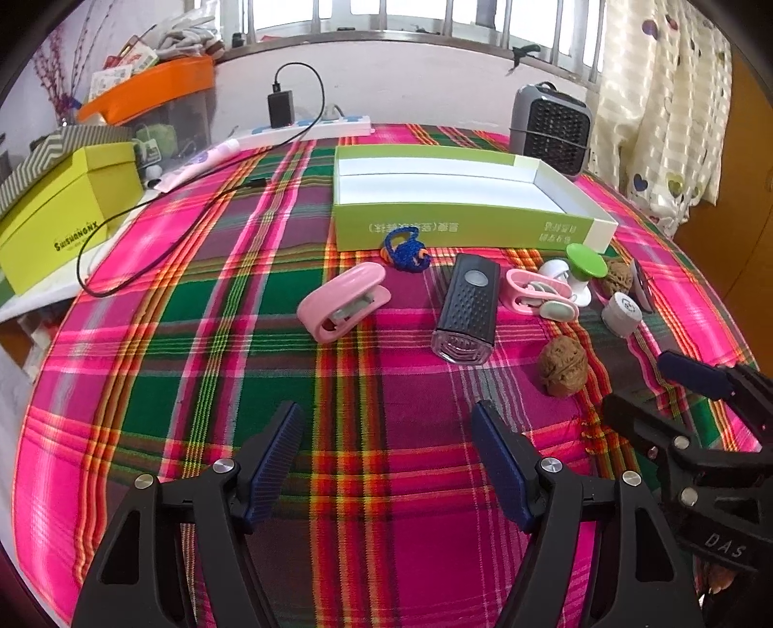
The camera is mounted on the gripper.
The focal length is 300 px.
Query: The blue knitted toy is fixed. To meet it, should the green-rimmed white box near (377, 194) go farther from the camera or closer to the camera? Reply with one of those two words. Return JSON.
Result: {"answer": "closer"}
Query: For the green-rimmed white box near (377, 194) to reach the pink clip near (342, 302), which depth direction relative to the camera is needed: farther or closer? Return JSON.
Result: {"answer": "closer"}
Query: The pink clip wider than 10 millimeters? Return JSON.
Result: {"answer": true}
